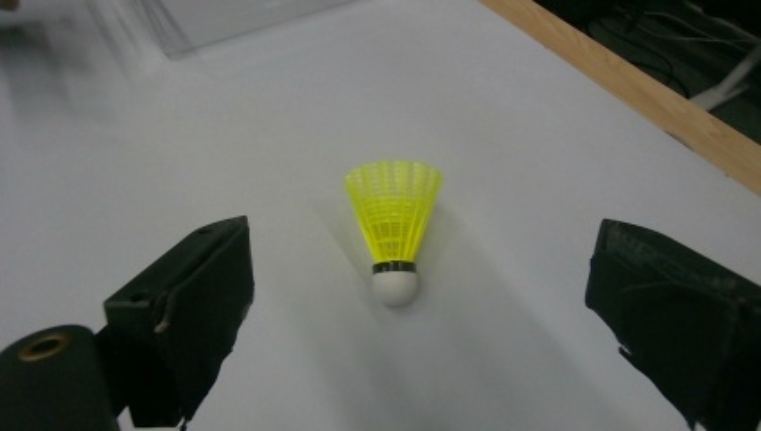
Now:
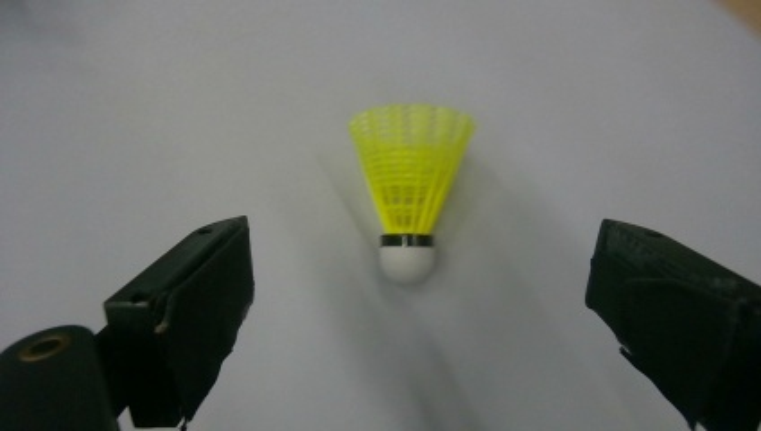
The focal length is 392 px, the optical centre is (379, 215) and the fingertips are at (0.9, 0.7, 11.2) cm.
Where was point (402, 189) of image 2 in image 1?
[390, 225]
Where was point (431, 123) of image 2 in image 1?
[410, 173]
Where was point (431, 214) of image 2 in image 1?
[413, 245]
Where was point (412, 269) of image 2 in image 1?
[400, 289]
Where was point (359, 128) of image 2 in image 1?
[354, 180]
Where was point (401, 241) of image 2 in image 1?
[389, 267]
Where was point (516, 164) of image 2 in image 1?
[478, 210]
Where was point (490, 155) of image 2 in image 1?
[457, 204]
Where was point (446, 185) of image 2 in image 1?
[423, 222]
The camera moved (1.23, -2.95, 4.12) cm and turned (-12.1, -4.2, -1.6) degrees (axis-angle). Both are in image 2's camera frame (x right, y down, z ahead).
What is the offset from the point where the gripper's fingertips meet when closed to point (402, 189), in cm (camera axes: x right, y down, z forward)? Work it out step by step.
In image 1: (390, 225)
Lens distortion: small
Without the rotation = (390, 225) rotated by (12.1, 4.2, 1.6) degrees = (420, 142)
Disparity in y = 142 - 189 = -47 px
Pixels from centre = 142 - 215 = -73 px
Depth = (focal length * move down - pixels from centre * move ahead) / disparity = (392 * (-2.95) - (-73) * 4.12) / (-47) = (-1156.4 - (-300.76)) / (-47) = -855.64 / (-47) = 18.2 cm
Right of the camera = (x - centre x) * depth / focal length = (402 - 379) * 18.2 / 392 = 1.1 cm
Down from the camera = (y - centre y) * depth / focal length = (189 - 215) * 18.2 / 392 = -1.2 cm
From the fingertips = (right, down, depth) - fingertips = (1.1, -1.2, 18.2) - (0.9, 0.7, 11.2) = (0.2, -1.9, 7.0) cm
Would closing now pinch that exact spot? no
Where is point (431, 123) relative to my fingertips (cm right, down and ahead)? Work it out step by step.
In image 1: (410, 173)
Lens distortion: small
Without the rotation = (410, 173) rotated by (12.1, 4.2, 1.6) degrees = (444, 87)
Disparity in y = 87 - 123 = -36 px
Pixels from centre = 87 - 215 = -128 px
Depth = (focal length * move down - pixels from centre * move ahead) / disparity = (392 * (-2.95) - (-128) * 4.12) / (-36) = (-1156.4 - (-527.36)) / (-36) = -629.04 / (-36) = 17.5 cm
Right of the camera = (x - centre x) * depth / focal length = (431 - 379) * 17.5 / 392 = 2.3 cm
Down from the camera = (y - centre y) * depth / focal length = (123 - 215) * 17.5 / 392 = -4.1 cm
From the fingertips = (right, down, depth) - fingertips = (2.3, -4.1, 17.5) - (0.9, 0.7, 11.2) = (1.4, -4.8, 6.3) cm
Would closing now pinch that exact spot? no
